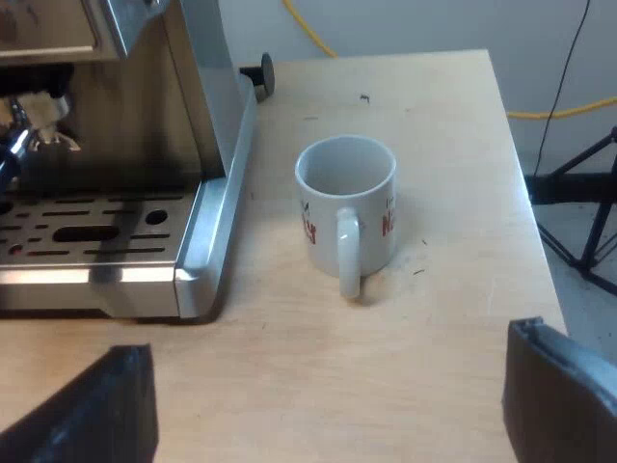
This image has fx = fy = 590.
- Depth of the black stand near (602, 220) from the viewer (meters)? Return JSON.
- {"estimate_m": 1.345}
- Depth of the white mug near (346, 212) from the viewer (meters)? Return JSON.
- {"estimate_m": 0.447}
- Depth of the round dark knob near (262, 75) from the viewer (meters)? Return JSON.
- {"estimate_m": 0.699}
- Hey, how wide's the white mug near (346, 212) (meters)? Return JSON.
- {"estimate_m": 0.074}
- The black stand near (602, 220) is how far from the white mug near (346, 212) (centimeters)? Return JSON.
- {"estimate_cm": 109.2}
